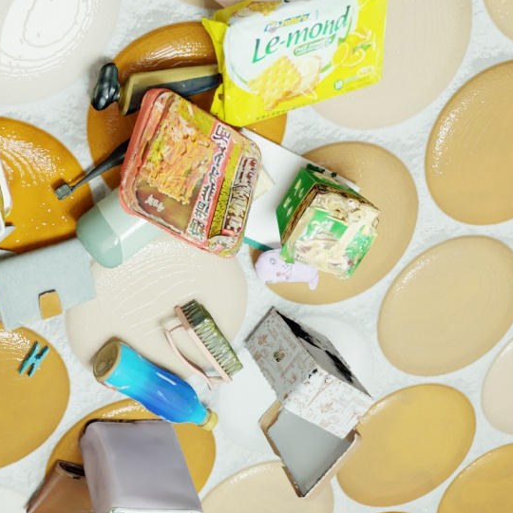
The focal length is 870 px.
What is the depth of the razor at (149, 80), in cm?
107.6
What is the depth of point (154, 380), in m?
1.242
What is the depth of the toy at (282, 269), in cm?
125.1
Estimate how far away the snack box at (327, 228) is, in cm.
118.4
